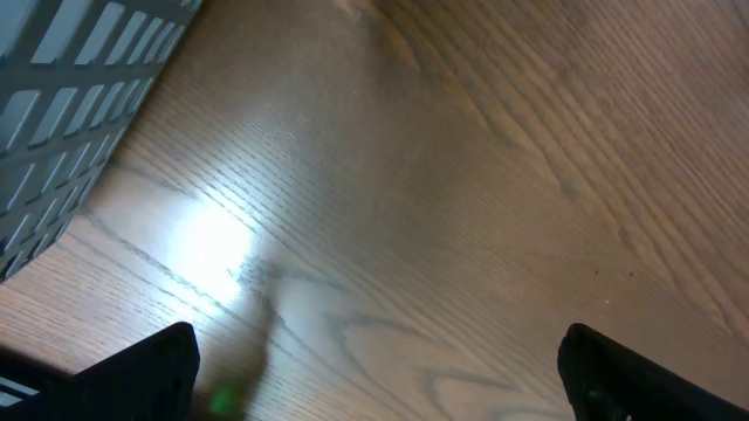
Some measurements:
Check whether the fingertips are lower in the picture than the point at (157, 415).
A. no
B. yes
A
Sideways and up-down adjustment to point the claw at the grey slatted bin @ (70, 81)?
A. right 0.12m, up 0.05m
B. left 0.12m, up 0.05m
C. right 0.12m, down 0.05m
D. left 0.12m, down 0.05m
B
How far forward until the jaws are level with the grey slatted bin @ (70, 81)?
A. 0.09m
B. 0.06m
A
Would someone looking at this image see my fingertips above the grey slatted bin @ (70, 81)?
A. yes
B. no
B
